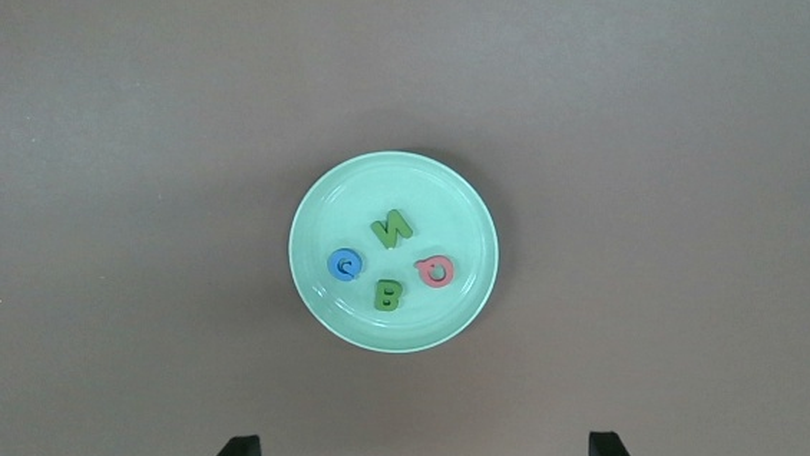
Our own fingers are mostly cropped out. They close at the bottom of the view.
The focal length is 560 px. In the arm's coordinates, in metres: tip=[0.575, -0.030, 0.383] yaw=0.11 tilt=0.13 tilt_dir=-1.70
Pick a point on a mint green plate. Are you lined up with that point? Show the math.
Mint green plate: at (354, 195)
Where the gripper would land: (458, 208)
Gap right in the image ≈ -0.100 m
Gap up in the image ≈ 0.013 m
Image right, in the arm's axes = (cos(yaw), sin(yaw)) = (cos(0.11), sin(0.11)) = (0.994, 0.110)
Image up, in the arm's axes = (-sin(yaw), cos(yaw)) = (-0.110, 0.994)
Move = gap right × image right + gap up × image up = -0.100 × (0.994, 0.110) + 0.013 × (-0.110, 0.994) = (-0.101, 0.002) m
New position = tip + move = (0.575, -0.030) + (-0.101, 0.002) = (0.474, -0.028) m
Distance to move = √((-0.101)² + 0.002²) = 0.101 m
Lined up (within 0.02 m)? 0.101 ≥ 0.02, so no
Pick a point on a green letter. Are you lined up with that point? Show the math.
Green letter: at (387, 233)
Where the gripper would land: (458, 208)
Gap right in the image ≈ -0.069 m
Gap up in the image ≈ -0.024 m
Image right, in the arm's axes = (cos(yaw), sin(yaw)) = (cos(0.11), sin(0.11)) = (0.994, 0.110)
Image up, in the arm's axes = (-sin(yaw), cos(yaw)) = (-0.110, 0.994)
Move = gap right × image right + gap up × image up = -0.069 × (0.994, 0.110) + (-0.024) × (-0.110, 0.994) = (-0.066, -0.031) m
New position = tip + move = (0.575, -0.030) + (-0.066, -0.031) = (0.509, -0.061) m
Distance to move = √((-0.066)² + (-0.031)²) = 0.073 m
Lined up (within 0.02 m)? 0.073 ≥ 0.02, so no
